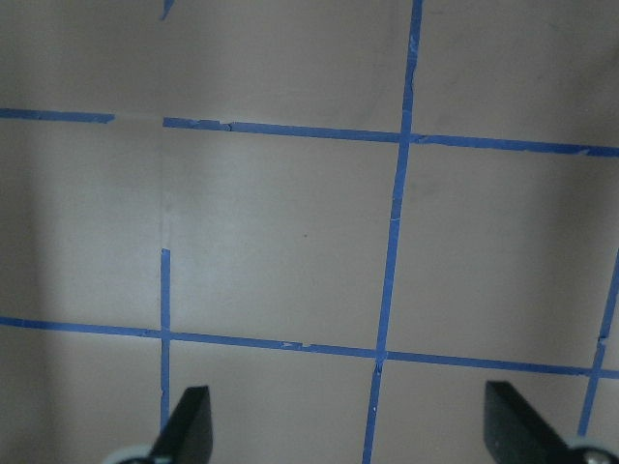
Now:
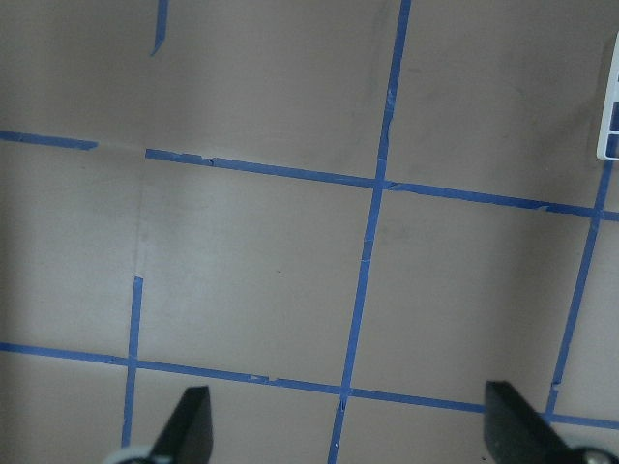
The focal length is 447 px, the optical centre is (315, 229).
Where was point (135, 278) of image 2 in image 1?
[162, 251]
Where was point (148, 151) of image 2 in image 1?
[165, 120]
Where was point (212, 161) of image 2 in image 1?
[230, 126]
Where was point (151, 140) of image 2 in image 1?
[167, 108]
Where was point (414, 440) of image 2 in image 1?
[454, 401]
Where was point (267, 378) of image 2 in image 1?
[300, 344]
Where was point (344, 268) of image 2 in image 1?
[373, 228]
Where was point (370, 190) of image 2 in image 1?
[396, 145]
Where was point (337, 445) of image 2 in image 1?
[374, 409]
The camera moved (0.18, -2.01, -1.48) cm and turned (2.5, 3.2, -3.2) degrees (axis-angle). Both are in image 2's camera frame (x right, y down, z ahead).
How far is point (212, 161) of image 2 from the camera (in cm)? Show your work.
Same point in image 1: (230, 126)
Lens distortion: small
With the camera's turn undone = (230, 126) rotated by (-2.5, -3.2, 3.2) degrees = (210, 140)
Parallax in y = 140 - 161 = -21 px
Pixels from centre = 140 - 229 = -89 px
Depth = (focal length * move down - pixels from centre * move ahead) / parallax = (447 * (-2.01) - (-89) * (-1.48)) / (-21) = (-898.47 - 131.72) / (-21) = -1030.19 / (-21) = 49.1 cm
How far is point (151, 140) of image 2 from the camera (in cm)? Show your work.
Same point in image 1: (167, 108)
Lens distortion: small
With the camera's turn undone = (167, 108) rotated by (-2.5, -3.2, 3.2) degrees = (147, 118)
Parallax in y = 118 - 140 = -22 px
Pixels from centre = 118 - 229 = -111 px
Depth = (focal length * move down - pixels from centre * move ahead) / parallax = (447 * (-2.01) - (-111) * (-1.48)) / (-22) = (-898.47 - 164.28) / (-22) = -1062.75 / (-22) = 48.3 cm
